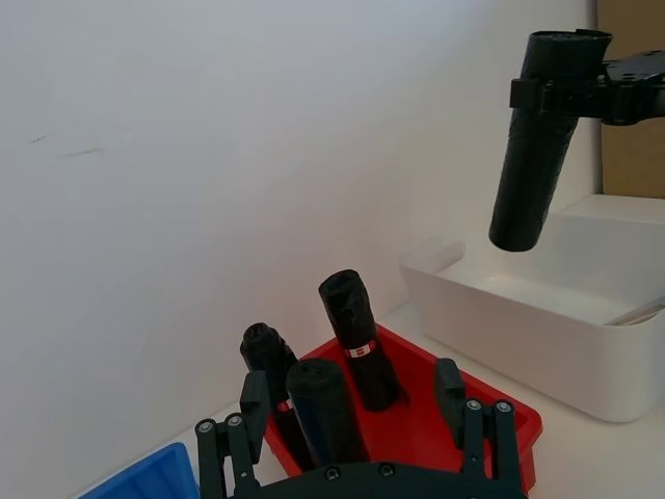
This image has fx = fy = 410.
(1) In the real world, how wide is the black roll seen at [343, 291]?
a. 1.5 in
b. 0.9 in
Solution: a. 1.5 in
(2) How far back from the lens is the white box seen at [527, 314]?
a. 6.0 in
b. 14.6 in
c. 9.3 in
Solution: b. 14.6 in
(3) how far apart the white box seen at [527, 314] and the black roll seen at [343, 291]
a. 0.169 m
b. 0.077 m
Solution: a. 0.169 m
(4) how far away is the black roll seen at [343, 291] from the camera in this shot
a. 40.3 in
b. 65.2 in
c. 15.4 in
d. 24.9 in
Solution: c. 15.4 in
